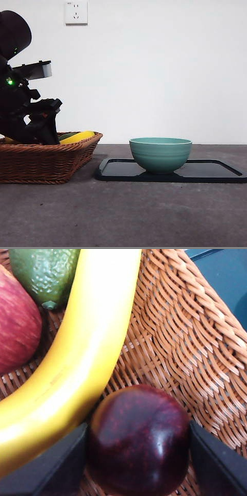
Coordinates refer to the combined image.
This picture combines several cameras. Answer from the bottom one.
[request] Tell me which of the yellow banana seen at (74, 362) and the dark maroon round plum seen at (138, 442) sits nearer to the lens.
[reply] the dark maroon round plum
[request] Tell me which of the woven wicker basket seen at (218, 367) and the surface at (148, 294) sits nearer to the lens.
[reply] the woven wicker basket seen at (218, 367)
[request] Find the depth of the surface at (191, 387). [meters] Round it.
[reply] 0.16m
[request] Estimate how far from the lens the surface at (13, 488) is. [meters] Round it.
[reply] 0.07m
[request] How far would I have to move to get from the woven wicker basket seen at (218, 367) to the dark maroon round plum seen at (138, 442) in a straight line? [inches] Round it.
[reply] 3in
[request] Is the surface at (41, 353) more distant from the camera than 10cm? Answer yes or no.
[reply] yes
